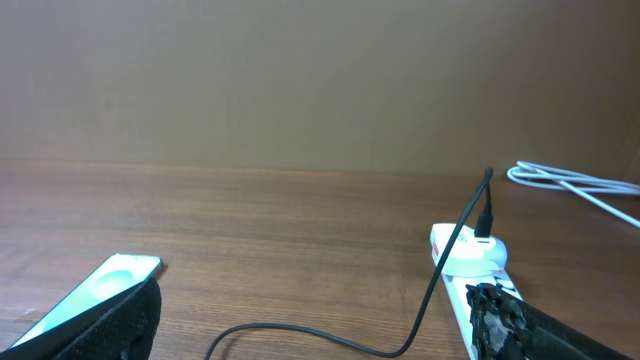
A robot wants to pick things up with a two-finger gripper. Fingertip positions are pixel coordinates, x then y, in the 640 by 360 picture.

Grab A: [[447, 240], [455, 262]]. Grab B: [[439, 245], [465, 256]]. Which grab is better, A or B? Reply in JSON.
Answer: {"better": "B", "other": "finger_hits_object"}

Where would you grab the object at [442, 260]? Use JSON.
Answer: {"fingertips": [[426, 244], [479, 257]]}

